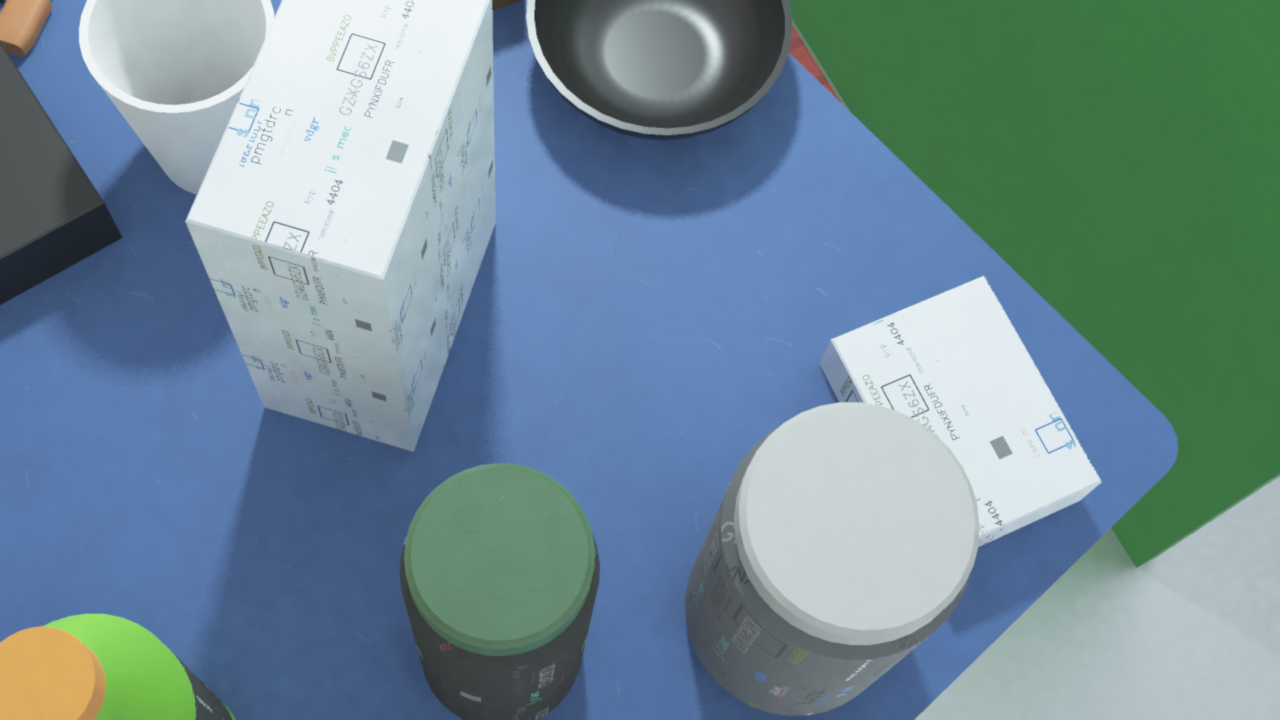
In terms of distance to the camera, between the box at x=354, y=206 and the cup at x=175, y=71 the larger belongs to the cup.
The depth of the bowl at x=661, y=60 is 704mm.
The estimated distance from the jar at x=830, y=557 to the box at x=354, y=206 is 177mm.
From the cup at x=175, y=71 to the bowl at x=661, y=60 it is 202mm.
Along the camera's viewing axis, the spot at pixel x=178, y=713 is 480mm out.
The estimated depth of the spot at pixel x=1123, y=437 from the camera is 663mm.
